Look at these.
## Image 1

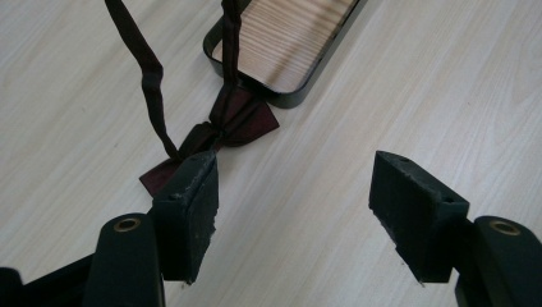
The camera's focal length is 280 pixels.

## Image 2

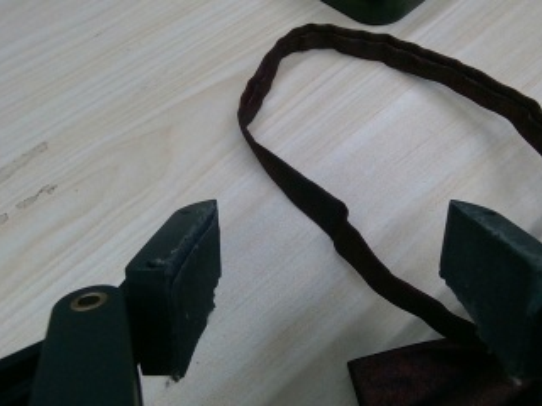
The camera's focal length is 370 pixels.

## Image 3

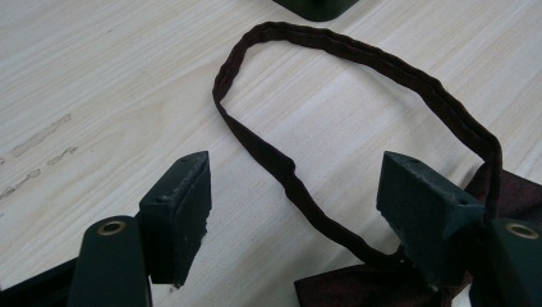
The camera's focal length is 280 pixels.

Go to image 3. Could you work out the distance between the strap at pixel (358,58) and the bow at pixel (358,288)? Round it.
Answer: About 13 cm, straight-line.
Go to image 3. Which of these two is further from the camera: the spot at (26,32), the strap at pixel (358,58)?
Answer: I think the spot at (26,32).
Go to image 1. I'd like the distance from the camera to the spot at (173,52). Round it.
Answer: I'd say 27 cm.
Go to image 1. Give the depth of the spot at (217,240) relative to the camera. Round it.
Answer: 22 cm from the camera.
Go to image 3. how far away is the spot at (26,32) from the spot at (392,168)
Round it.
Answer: Straight line: 29 cm.
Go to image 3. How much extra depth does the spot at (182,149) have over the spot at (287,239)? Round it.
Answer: The spot at (182,149) is farther by 3 cm.
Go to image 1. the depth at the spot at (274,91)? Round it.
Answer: 22 cm or so.
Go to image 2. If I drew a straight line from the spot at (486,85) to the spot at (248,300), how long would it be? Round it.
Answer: About 14 cm, straight-line.
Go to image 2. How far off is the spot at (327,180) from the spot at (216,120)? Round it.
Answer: Somewhere around 6 cm.
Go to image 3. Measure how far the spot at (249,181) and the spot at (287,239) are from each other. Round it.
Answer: They're about 4 cm apart.
